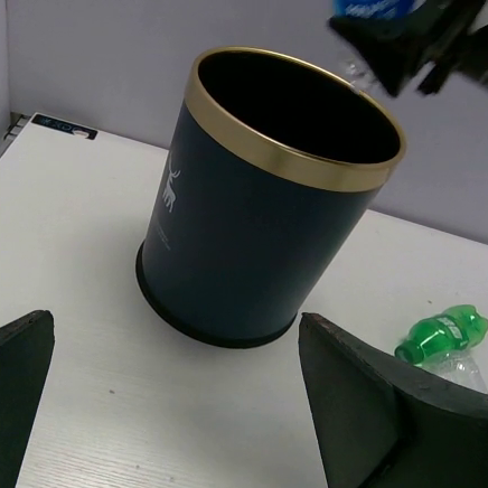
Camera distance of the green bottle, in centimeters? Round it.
Approximately 57 centimeters.
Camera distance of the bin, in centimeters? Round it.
Approximately 42 centimeters.
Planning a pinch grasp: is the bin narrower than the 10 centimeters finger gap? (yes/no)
no
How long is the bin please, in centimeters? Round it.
Maybe 34 centimeters.
